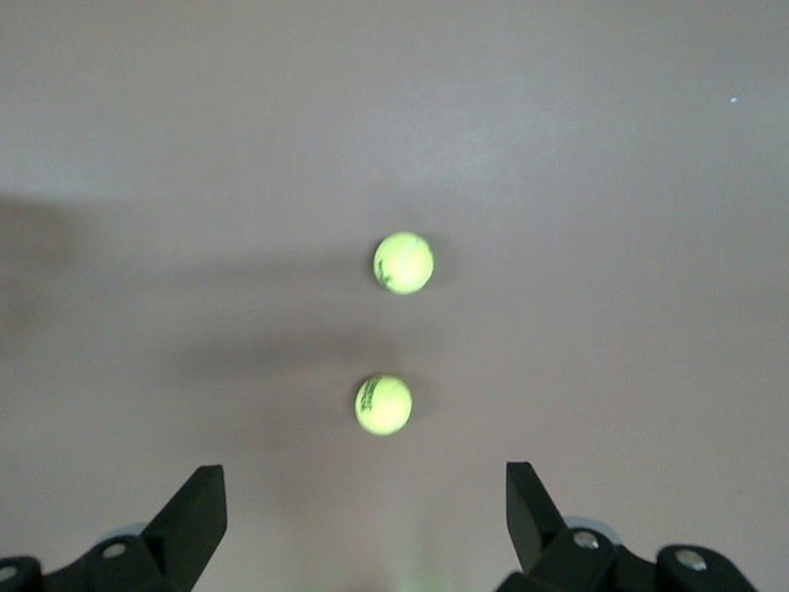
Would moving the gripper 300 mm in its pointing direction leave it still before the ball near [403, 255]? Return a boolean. True
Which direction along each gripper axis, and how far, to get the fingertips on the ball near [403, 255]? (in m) Using the gripper's own axes, the move from the fingertips to the ball near [403, 255] is 0.021 m to the right, 0.063 m up and 0.368 m forward.
